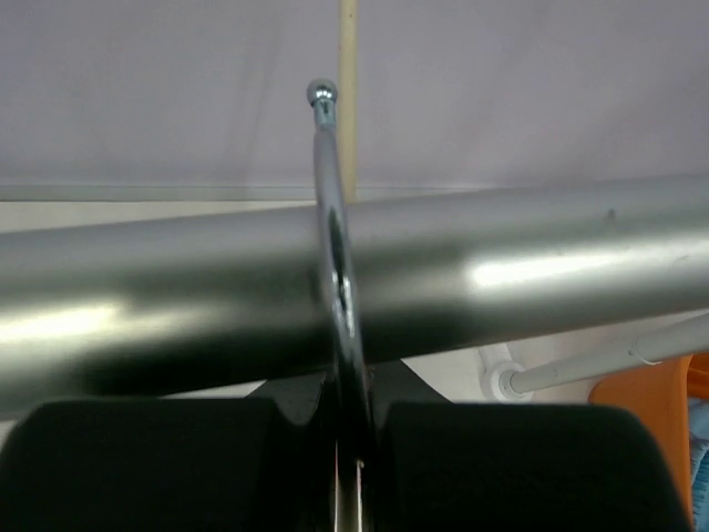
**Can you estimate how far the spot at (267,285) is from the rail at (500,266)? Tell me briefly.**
Roughly 4.8cm.

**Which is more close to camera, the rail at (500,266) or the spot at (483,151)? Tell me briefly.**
Going with the rail at (500,266).

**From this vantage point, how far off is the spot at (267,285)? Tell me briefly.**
Its depth is about 8.5cm.

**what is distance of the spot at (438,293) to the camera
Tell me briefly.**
Roughly 8.9cm.

